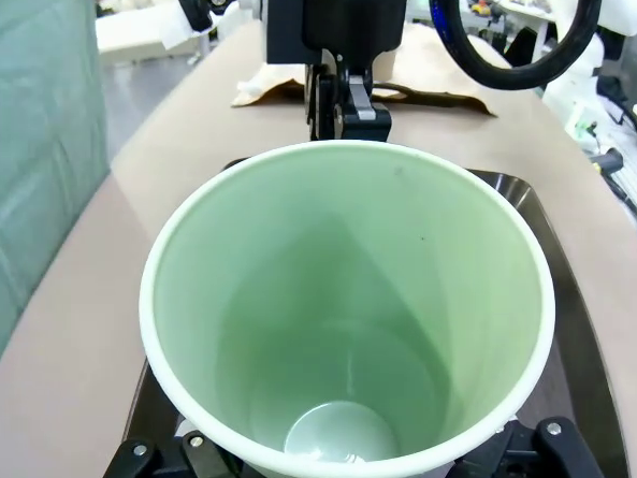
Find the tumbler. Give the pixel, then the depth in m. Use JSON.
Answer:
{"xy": [347, 309], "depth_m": 0.154}

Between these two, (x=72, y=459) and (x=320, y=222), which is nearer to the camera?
(x=320, y=222)

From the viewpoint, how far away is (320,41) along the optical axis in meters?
0.195

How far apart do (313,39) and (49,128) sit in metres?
0.240

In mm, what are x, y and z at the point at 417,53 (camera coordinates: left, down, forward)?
(-179, -340, 644)

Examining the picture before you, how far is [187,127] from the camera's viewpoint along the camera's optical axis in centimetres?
45.1

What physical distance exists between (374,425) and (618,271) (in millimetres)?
288

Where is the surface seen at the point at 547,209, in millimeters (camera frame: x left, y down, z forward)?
(-232, -31, 350)

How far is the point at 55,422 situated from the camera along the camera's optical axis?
19.2cm

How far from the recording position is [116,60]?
94.9cm

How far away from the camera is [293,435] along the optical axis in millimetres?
171

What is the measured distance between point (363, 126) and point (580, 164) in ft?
1.240

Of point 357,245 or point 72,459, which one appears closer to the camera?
point 357,245

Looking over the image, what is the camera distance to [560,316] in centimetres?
24.5

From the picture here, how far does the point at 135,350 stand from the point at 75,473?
95mm

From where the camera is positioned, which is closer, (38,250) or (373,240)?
(373,240)

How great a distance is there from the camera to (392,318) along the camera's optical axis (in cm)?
14.9

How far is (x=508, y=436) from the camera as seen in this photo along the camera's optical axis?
8.5 cm
